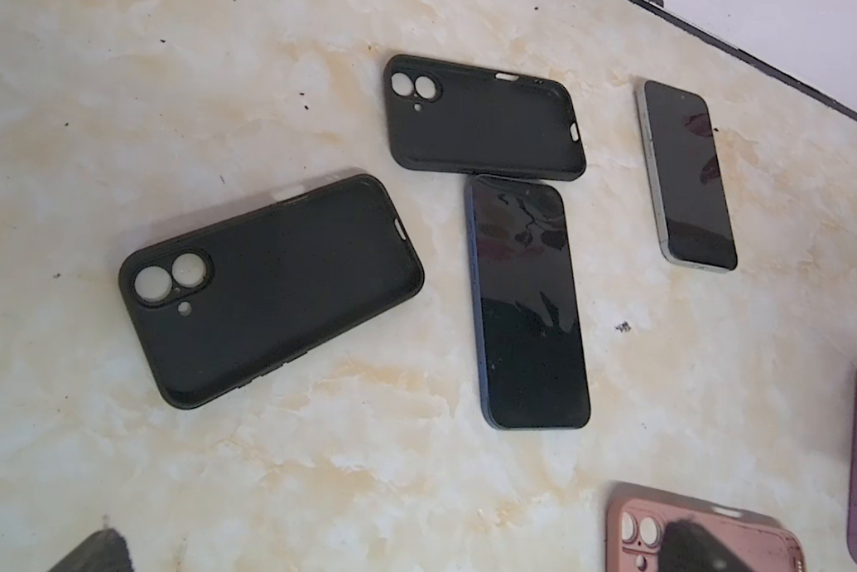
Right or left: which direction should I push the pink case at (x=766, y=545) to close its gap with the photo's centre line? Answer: left
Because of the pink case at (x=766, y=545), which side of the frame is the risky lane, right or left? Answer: right
